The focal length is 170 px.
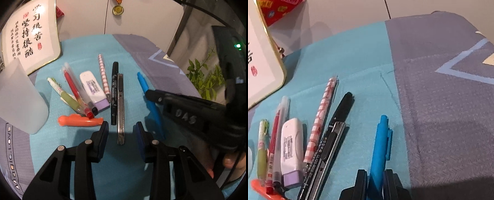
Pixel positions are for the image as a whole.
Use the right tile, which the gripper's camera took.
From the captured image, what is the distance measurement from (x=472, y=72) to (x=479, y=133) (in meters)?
0.082

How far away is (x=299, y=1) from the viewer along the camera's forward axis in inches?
17.60

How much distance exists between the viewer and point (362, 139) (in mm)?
155

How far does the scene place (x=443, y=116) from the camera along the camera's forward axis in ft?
0.477

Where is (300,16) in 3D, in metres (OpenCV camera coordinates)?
(-0.242, -0.300, 0.502)

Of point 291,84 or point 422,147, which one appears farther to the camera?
point 291,84

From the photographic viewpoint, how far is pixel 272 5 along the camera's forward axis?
1.269ft

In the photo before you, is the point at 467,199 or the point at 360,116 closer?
the point at 467,199

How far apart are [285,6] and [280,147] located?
46.6 centimetres

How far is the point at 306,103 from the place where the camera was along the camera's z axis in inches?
8.77

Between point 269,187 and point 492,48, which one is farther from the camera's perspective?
point 492,48

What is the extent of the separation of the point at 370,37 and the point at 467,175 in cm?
27.2

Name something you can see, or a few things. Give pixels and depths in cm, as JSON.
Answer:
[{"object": "counter", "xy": [333, 72], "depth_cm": 25.4}, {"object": "blue pen", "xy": [378, 160], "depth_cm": 12.3}]

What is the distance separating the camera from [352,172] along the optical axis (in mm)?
134

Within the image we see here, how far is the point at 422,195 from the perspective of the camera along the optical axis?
10.4 cm

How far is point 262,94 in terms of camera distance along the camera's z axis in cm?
27.9

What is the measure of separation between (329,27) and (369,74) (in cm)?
41.5

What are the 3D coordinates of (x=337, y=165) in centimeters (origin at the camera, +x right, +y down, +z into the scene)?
(-3.0, 5.8, 14.3)
